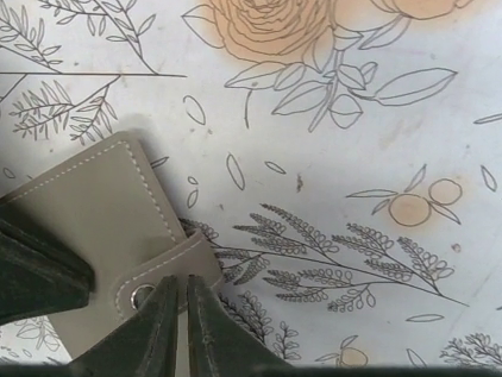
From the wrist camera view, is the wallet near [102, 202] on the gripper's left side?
yes
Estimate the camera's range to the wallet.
0.167 meters
